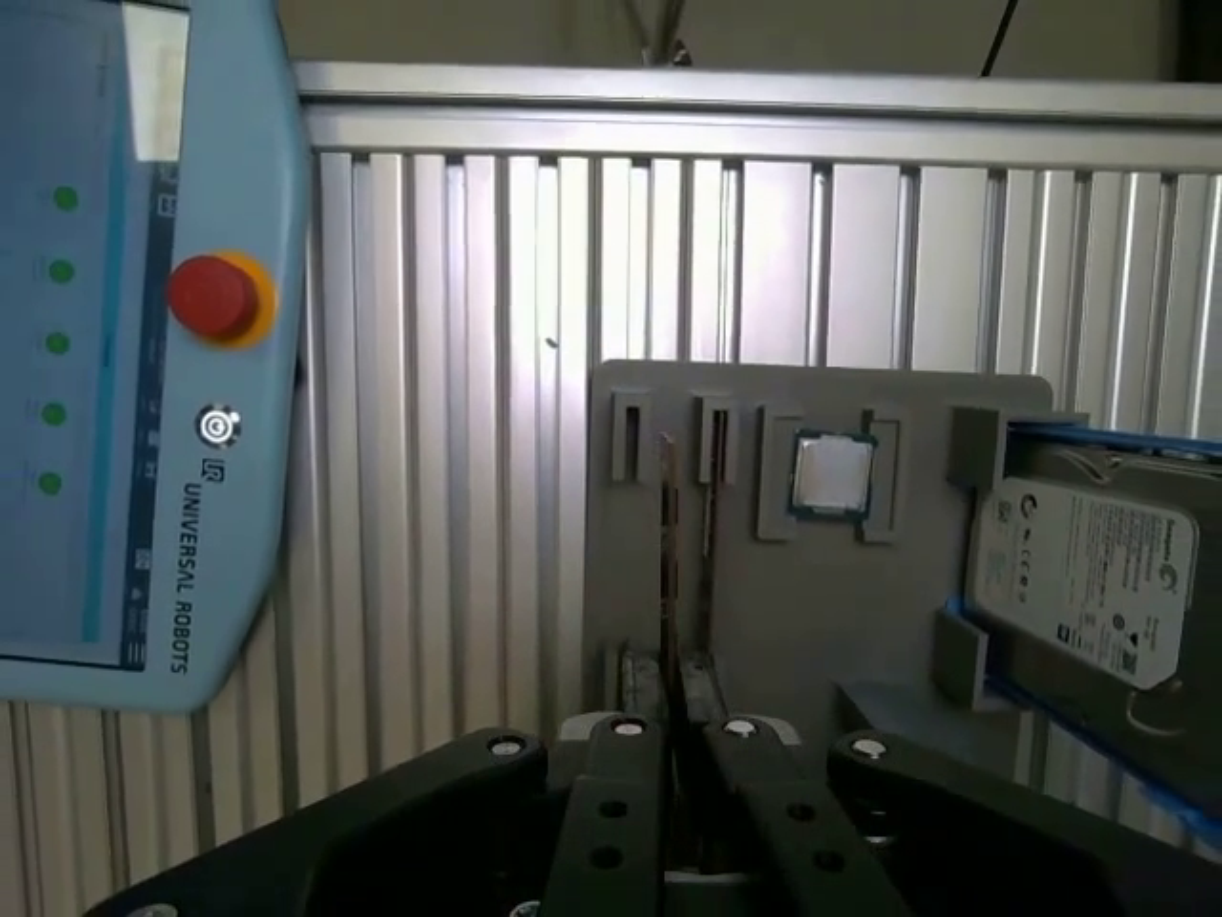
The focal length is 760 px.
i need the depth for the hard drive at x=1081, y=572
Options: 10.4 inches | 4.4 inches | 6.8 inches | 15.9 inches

10.4 inches

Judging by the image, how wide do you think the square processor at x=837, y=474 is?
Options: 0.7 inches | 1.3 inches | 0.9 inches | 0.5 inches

1.3 inches

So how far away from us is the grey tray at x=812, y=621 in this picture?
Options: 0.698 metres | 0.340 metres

0.340 metres

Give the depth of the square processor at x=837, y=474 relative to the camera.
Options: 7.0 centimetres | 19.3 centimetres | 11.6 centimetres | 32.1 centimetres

32.1 centimetres

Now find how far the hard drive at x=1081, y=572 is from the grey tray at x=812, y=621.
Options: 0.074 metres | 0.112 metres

0.112 metres

